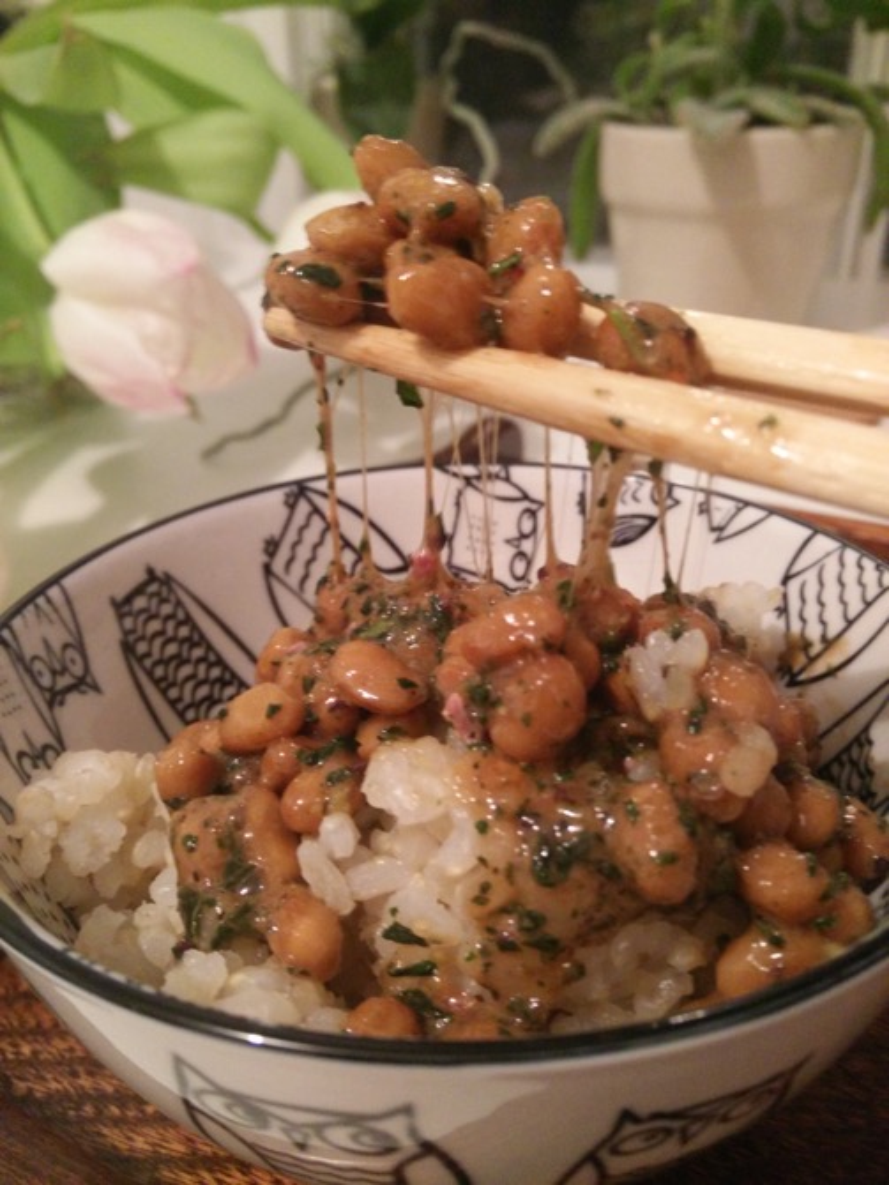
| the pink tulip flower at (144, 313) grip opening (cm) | 4.6 |
